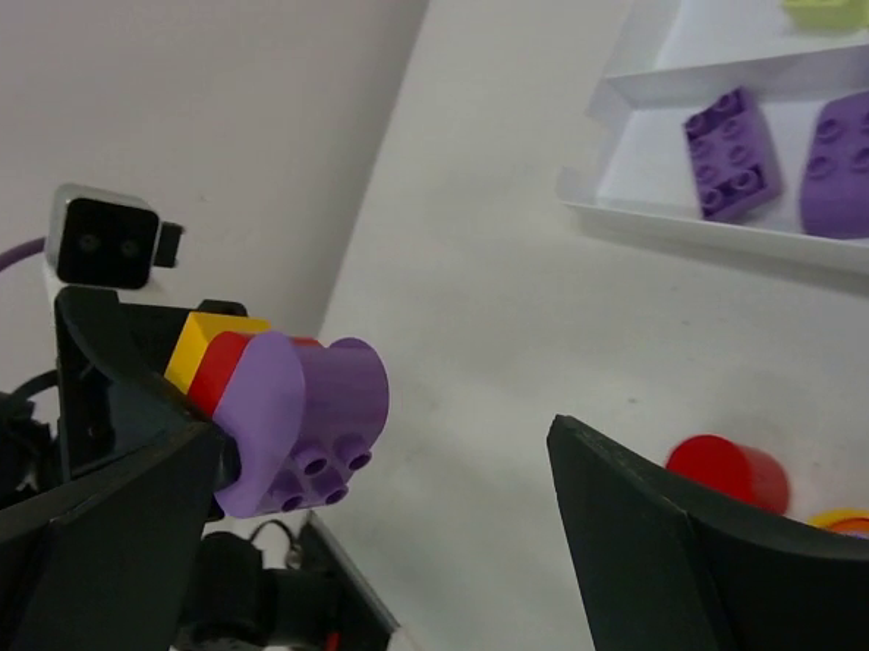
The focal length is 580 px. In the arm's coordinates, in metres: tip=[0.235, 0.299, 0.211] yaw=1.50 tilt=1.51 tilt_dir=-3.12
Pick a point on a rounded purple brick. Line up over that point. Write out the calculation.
Rounded purple brick: at (305, 418)
Going straight down, the gripper lands at: (771, 538)
Gap right in the picture: about -0.015 m
Gap up in the picture: about 0.006 m
Picture right, in the arm's axes = (cos(yaw), sin(yaw)) = (cos(1.50), sin(1.50)) = (0.071, 0.997)
Picture up, in the arm's axes = (-sin(yaw), cos(yaw)) = (-0.997, 0.071)
Move = gap right * picture right + gap up * picture up = -0.015 * (0.071, 0.997) + 0.006 * (-0.997, 0.071) = (-0.007, -0.015) m
Goal = tip + move = (0.235, 0.299) + (-0.007, -0.015) = (0.228, 0.284) m
Length of the move = sqrt((-0.007)^2 + (-0.015)^2) = 0.017 m
Already lined up (within 0.02 m)? 0.017 < 0.02, so yes
